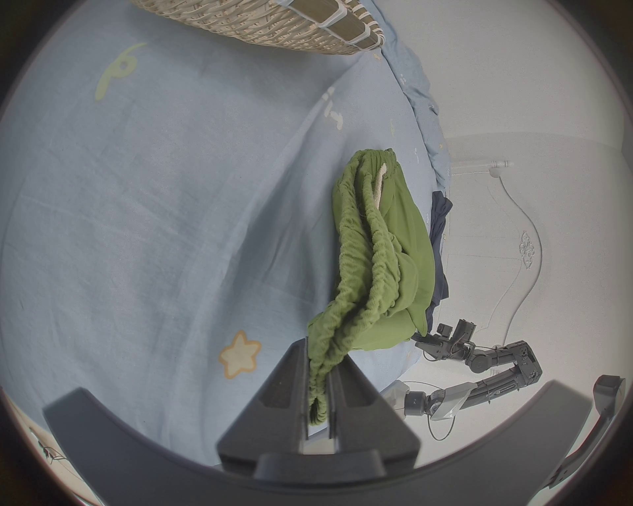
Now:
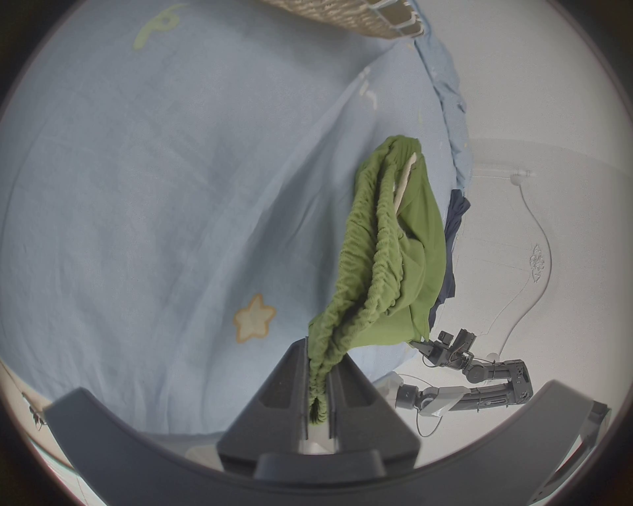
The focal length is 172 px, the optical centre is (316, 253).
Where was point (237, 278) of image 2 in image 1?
[218, 320]
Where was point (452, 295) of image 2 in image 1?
[446, 295]
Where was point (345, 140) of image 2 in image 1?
[312, 166]
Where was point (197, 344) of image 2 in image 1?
[188, 384]
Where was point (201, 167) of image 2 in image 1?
[168, 218]
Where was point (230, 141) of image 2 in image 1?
[194, 188]
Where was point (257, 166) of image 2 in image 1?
[224, 209]
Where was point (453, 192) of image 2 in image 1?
[434, 194]
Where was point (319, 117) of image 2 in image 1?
[283, 148]
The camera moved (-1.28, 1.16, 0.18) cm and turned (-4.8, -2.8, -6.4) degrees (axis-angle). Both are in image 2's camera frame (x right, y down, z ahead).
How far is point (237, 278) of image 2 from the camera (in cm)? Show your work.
Same point in image 1: (218, 320)
Lens distortion: too large to triangulate
Estimated depth ~ 10.0 cm
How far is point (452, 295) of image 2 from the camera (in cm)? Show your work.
Same point in image 1: (446, 295)
Lens distortion: too large to triangulate
Estimated depth ~ 54.3 cm
